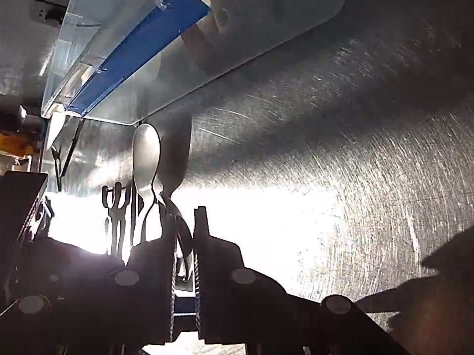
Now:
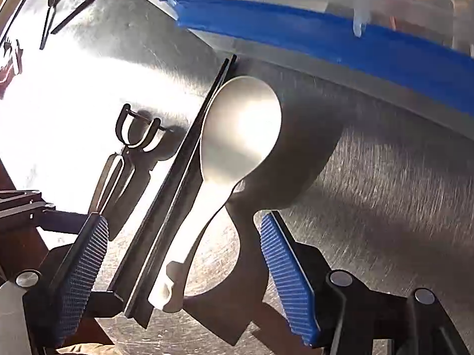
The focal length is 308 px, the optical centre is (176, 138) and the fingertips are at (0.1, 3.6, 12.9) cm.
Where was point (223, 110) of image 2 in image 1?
[137, 152]
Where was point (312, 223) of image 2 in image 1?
[198, 179]
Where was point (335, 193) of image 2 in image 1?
[201, 153]
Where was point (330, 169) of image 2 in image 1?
[194, 143]
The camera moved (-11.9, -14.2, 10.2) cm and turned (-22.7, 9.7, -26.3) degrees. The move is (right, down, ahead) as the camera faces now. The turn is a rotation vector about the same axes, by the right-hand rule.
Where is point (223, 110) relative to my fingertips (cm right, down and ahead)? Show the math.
In image 1: (137, 152)
Lens distortion: small
With the camera's turn undone = (137, 152) rotated by (22.7, -9.7, 26.3) degrees = (106, -7)
Shift in x = 106 - 223 = -117 px
Pixels from centre = 106 - 176 = -70 px
Depth = (focal length * move right - pixels from centre * move ahead) / shift = (308 * (-11.9) - (-70) * 10.2) / (-117) = (-3665.2 - (-714)) / (-117) = -2951.2 / (-117) = 25.2 cm
Right of the camera = (x - centre x) * depth / focal length = (223 - 176) * 25.2 / 308 = 3.8 cm
Down from the camera = (y - centre y) * depth / focal length = (110 - 138) * 25.2 / 308 = -2.3 cm
From the fingertips = (right, down, depth) - fingertips = (3.8, -2.3, 25.2) - (0.1, 3.6, 12.9) = (3.7, -5.9, 12.3) cm
Between the fingers? no
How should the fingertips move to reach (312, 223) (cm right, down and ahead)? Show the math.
In image 1: (198, 179)
Lens distortion: noticeable, but triangulation still works here
With the camera's turn undone = (198, 179) rotated by (22.7, -9.7, 26.3) degrees = (154, 52)
Shift in y = 52 - 223 = -171 px
Pixels from centre = 52 - 138 = -86 px
Depth = (focal length * move down - pixels from centre * move ahead) / shift = (308 * (-14.2) - (-86) * 10.2) / (-171) = (-4373.6 - (-877.2)) / (-171) = -3496.4 / (-171) = 20.4 cm
Right of the camera ≈ 10.0 cm
Down from the camera ≈ 6.2 cm
From the fingertips = (right, down, depth) - fingertips = (10.0, 6.2, 20.4) - (0.1, 3.6, 12.9) = (9.9, 2.6, 7.5) cm
Between the fingers? no
